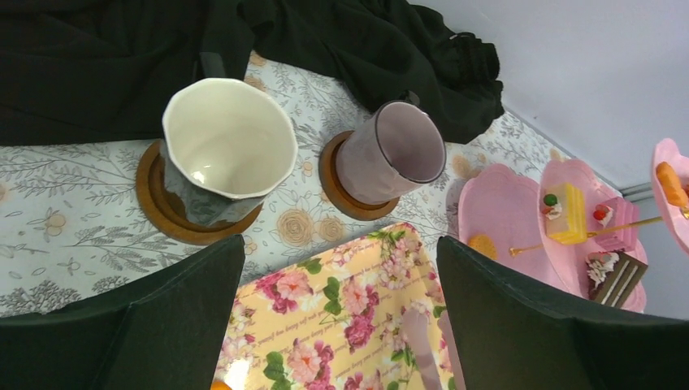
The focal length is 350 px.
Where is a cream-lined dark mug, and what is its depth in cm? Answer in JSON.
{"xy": [228, 146], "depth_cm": 29.3}
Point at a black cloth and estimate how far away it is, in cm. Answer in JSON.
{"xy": [99, 56], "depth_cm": 28.1}
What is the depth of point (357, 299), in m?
0.358
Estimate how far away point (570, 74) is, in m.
0.588
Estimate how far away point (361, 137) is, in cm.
34.0
